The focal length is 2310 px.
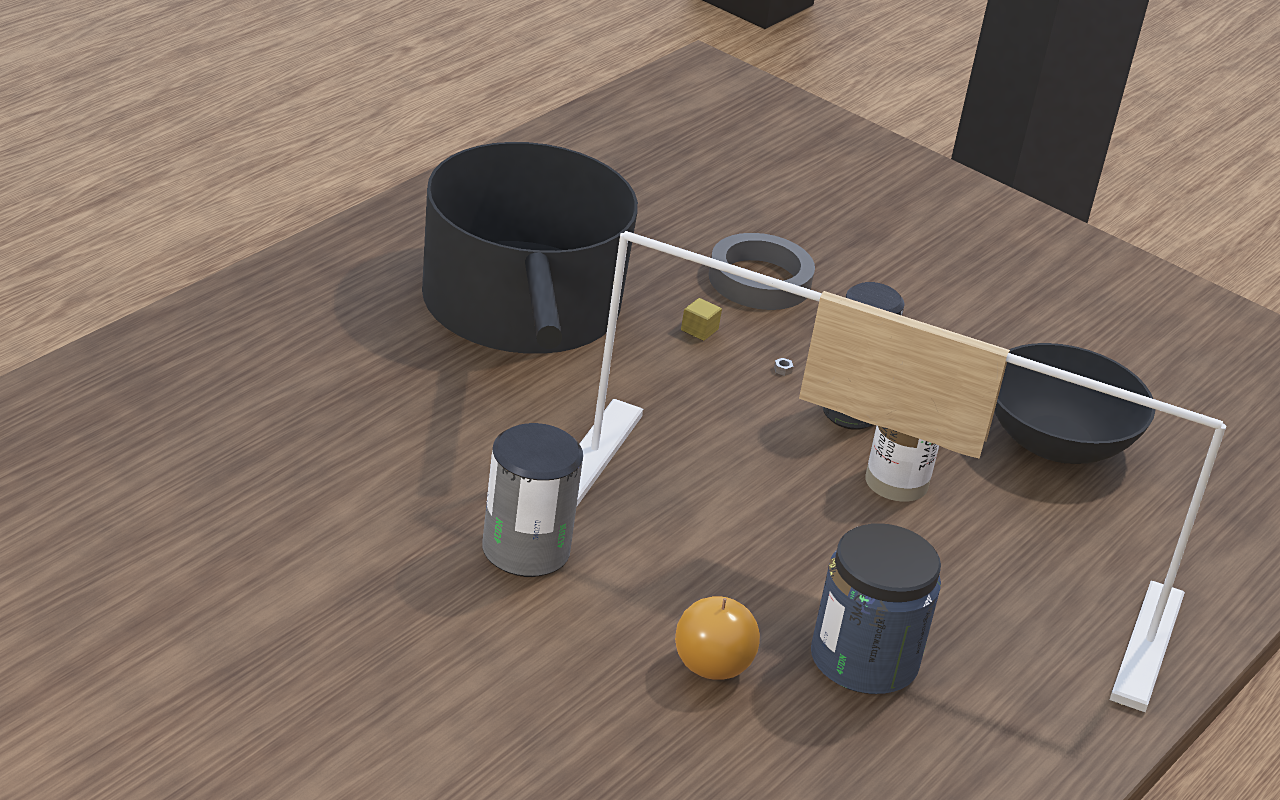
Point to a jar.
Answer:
(876, 608)

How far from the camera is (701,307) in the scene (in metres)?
2.227

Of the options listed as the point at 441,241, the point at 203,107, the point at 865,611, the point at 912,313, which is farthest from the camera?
the point at 203,107

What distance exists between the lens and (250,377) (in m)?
2.091

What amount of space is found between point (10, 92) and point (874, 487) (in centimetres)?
215.1

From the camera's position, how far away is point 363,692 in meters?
1.780

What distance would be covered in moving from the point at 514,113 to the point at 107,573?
84.04 inches

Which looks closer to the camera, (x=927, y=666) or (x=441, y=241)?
(x=927, y=666)

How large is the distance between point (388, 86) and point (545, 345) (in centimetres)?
203.1

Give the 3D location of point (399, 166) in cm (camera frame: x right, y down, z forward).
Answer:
(-38.5, -37.3, 369.9)

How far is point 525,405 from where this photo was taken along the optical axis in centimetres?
210.8

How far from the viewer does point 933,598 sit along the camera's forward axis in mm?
1809

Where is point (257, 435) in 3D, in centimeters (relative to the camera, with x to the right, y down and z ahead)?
(-33.5, 3.1, 202.3)

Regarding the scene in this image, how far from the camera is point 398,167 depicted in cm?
369.6

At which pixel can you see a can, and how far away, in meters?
(532,499), 1.861 meters

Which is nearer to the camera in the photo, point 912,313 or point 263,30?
point 912,313

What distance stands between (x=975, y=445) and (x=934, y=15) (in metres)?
2.639

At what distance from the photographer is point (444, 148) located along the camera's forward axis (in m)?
3.762

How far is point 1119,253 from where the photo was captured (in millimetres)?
2461
